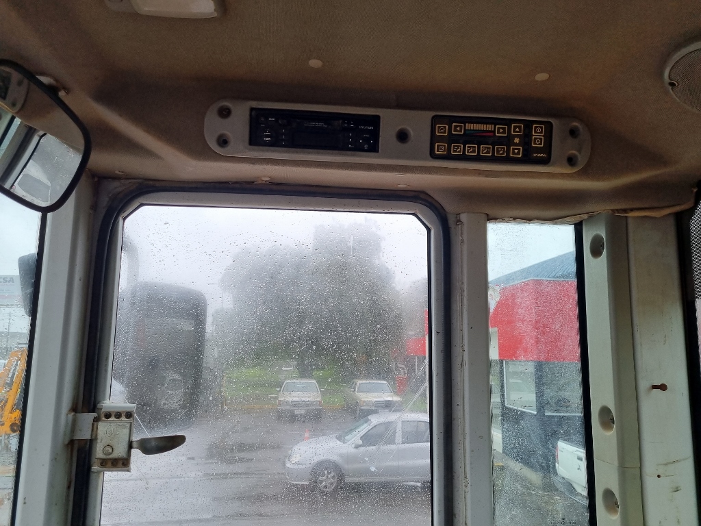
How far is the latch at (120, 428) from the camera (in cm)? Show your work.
Endpoints: (92, 436), (185, 436)
Real size ≈ 13.0 cm
Apparent size = 185 - 92 = 93 px
Focal length ≈ 530 px
Distance from the camera = focal length · real size / apparent size = 530 · 13.0 / 93 = 74.1 cm
